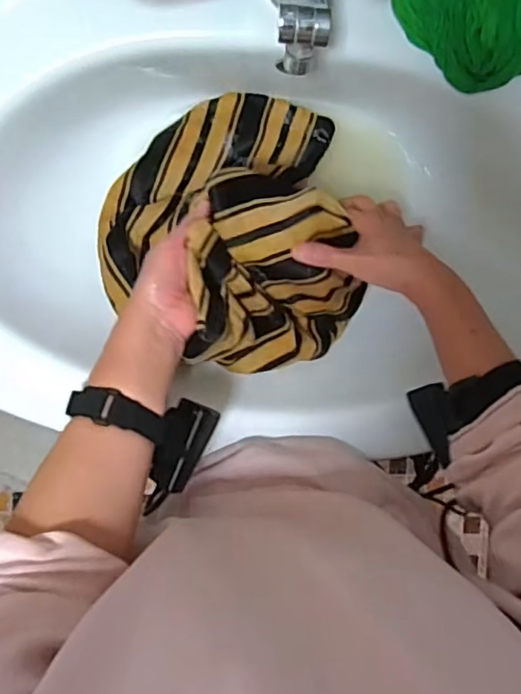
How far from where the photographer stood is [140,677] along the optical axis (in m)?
0.271

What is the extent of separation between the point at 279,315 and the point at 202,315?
0.307 ft

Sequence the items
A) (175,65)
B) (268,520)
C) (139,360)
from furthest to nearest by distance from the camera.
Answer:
(175,65)
(139,360)
(268,520)

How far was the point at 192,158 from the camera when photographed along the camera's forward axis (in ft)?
2.005

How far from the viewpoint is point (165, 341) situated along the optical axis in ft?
1.546

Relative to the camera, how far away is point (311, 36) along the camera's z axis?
421 millimetres

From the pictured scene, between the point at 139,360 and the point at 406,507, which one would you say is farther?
the point at 406,507

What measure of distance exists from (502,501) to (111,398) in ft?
0.949

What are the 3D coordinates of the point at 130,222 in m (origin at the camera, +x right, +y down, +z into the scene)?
(-0.133, -0.129, 0.594)

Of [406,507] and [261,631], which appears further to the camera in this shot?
[406,507]

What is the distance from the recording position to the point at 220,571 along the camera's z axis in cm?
35.0

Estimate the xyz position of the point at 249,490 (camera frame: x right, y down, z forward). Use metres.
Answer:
(-0.008, 0.120, 0.503)

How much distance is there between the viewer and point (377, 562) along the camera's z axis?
351 mm

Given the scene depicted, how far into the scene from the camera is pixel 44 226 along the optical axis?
1.967 ft

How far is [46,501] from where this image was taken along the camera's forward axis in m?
0.404

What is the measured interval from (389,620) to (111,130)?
1.773 feet

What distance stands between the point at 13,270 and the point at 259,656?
0.424 metres

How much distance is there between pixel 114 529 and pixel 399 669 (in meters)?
0.220

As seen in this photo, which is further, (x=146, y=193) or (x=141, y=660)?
(x=146, y=193)

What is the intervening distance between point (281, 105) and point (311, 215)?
0.661 ft

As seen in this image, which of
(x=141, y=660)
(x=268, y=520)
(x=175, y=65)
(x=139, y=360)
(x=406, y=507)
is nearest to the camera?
(x=141, y=660)

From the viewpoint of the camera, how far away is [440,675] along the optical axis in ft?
0.879

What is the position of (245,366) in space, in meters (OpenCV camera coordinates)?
(-0.014, 0.018, 0.583)
